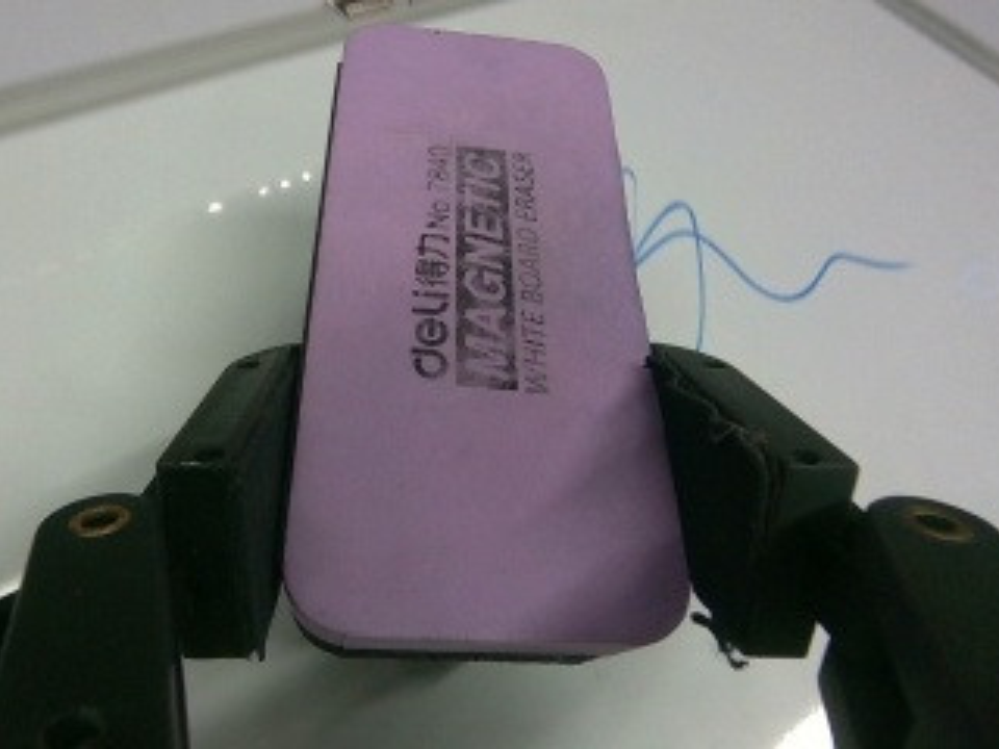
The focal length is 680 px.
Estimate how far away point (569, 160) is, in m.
0.103
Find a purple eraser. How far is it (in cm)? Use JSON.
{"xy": [485, 538], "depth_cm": 7.9}
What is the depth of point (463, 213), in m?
0.097
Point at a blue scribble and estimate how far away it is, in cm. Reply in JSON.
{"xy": [650, 241], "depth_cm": 19.1}
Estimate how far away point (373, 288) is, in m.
0.089
